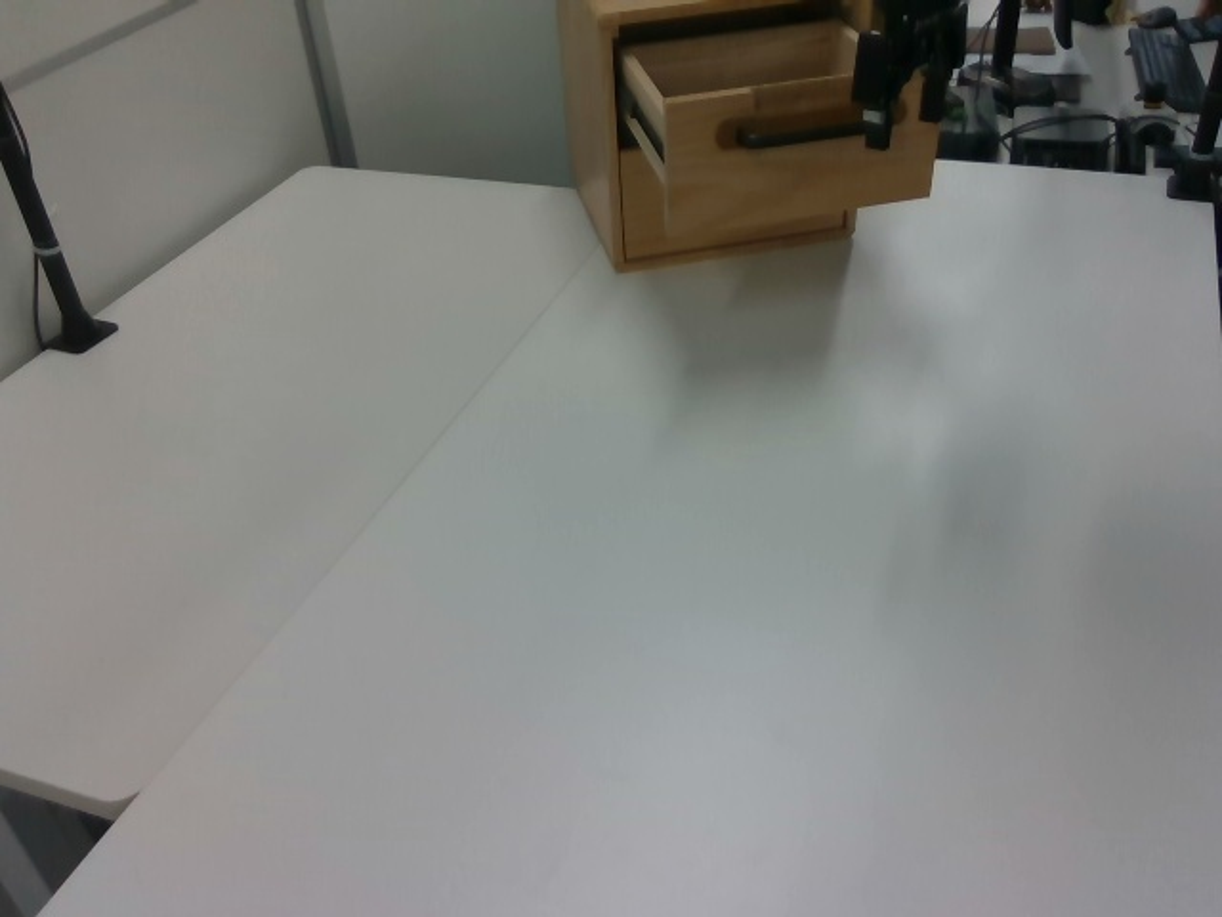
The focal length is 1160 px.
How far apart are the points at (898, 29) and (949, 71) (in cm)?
10.4
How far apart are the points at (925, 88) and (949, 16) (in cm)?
6.7
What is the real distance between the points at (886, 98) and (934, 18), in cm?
8.7
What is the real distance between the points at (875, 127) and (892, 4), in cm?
10.2
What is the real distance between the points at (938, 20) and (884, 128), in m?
0.106
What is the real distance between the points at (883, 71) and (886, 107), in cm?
3.6
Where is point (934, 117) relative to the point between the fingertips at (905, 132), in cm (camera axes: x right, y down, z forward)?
3.2, -2.0, 2.0
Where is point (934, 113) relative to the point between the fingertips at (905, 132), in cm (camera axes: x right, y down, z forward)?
3.2, -2.3, 1.9
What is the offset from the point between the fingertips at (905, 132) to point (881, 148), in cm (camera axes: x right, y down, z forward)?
-3.1, 2.3, -3.2
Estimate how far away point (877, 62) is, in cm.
99.1
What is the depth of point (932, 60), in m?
1.065
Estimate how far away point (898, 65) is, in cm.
102.7
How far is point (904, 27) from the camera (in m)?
0.999
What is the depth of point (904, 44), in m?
1.007
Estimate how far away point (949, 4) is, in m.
0.990
